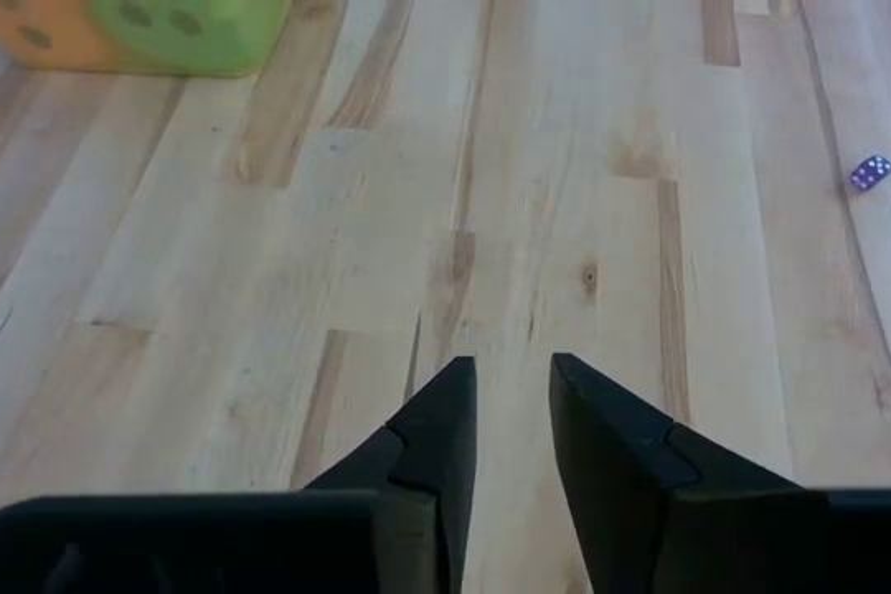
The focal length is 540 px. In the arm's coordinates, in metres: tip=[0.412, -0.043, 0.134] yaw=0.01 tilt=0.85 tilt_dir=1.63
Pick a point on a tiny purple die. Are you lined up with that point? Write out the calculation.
Tiny purple die: pixel (868, 174)
Spot straight below the gripper: (510, 491)
Error right in the image ~ 0.201 m
Error up in the image ~ 0.162 m
Image right, in the arm's axes = (cos(yaw), sin(yaw)) = (cos(0.01), sin(0.01)) = (1.000, 0.010)
Image up, in the arm's axes = (-sin(yaw), cos(yaw)) = (-0.010, 1.000)
Move = error right * image right + error up * image up = 0.201 * (1.000, 0.010) + 0.162 * (-0.010, 1.000) = (0.199, 0.164) m
Target = tip + move = (0.412, -0.043) + (0.199, 0.164) = (0.611, 0.121) m
Distance to move = sqrt(0.199**2 + 0.164**2) = 0.258 m
Lined up (within 0.02 m)? 0.258 >= 0.02, so no
